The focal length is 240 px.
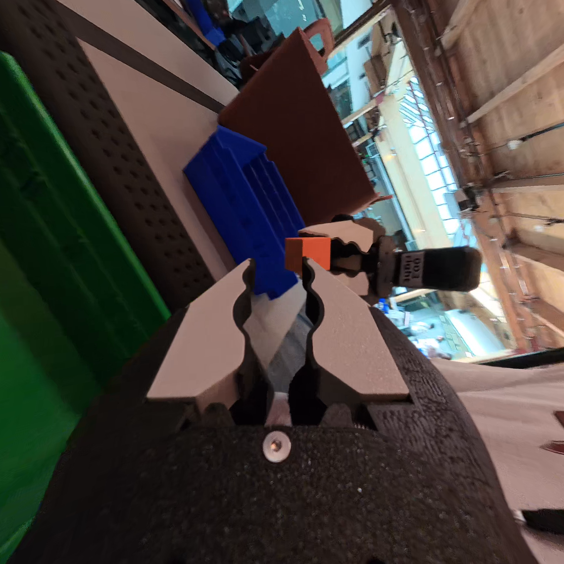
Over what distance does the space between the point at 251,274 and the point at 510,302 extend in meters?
6.526

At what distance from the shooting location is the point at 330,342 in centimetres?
7.9

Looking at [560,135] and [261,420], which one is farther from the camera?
[560,135]

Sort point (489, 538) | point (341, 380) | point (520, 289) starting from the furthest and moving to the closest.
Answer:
point (520, 289), point (341, 380), point (489, 538)

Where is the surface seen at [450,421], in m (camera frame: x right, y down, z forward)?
(0.041, 0.034, 0.058)

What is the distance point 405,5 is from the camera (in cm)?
379.8

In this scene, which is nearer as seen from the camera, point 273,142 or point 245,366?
point 245,366

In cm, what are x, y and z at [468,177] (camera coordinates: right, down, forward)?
(354.8, -198.5, 449.8)

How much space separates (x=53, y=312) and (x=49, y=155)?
12.0 centimetres

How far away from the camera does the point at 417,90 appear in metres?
4.976

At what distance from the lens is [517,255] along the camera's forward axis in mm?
4111

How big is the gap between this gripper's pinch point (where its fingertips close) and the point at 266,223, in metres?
0.261

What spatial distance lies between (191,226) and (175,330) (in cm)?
33.6

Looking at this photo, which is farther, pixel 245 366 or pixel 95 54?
pixel 95 54

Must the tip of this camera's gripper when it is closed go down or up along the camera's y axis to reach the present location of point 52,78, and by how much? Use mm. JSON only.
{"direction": "up", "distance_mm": 194}

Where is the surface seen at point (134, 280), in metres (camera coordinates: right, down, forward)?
(-0.105, -0.001, 0.169)

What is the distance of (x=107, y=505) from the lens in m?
0.042

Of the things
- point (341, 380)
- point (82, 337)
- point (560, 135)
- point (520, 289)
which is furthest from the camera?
point (520, 289)

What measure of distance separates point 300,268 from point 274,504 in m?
0.141

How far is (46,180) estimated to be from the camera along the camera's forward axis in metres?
0.159

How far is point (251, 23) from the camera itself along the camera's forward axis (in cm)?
297.4

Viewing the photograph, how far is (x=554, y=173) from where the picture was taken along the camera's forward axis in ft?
10.051

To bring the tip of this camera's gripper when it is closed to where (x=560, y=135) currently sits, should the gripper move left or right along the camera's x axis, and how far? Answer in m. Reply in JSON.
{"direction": "right", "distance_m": 3.237}

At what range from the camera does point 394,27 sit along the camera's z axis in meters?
4.349

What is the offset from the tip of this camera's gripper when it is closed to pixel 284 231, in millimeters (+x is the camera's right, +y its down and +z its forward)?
(6, -113, 447)

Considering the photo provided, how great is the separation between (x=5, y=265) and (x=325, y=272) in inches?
9.58

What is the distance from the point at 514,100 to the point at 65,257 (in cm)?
505.0
